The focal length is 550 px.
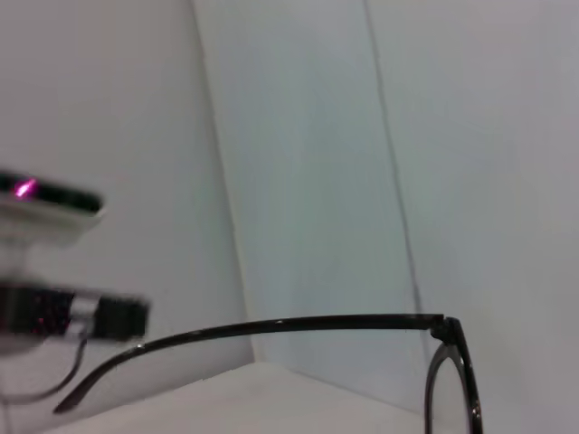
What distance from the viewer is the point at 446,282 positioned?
1.751 ft

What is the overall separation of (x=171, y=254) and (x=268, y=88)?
0.304 metres

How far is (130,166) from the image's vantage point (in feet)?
2.712

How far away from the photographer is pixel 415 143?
0.530m

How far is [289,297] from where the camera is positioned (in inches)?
31.08

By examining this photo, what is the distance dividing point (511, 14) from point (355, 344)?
418mm

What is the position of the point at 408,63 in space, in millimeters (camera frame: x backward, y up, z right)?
(-521, 146, 107)

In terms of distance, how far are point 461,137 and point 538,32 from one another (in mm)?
104

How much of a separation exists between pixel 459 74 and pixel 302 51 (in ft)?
0.796

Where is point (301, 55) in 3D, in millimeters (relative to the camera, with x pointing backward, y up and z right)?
(-666, 198, 7)

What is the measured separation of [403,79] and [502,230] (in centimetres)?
17.2

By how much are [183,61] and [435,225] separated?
1.741 feet

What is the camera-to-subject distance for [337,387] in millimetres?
711

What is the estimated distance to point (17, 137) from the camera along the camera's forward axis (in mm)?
746

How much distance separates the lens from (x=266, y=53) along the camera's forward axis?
734mm

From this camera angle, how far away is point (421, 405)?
598 millimetres

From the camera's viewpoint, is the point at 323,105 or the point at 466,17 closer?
the point at 466,17

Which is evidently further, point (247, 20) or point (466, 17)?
point (247, 20)

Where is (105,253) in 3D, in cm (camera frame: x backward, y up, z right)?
(-80.6, -5.2, -27.8)

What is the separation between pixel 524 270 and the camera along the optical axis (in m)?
0.457

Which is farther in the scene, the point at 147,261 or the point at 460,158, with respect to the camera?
the point at 147,261
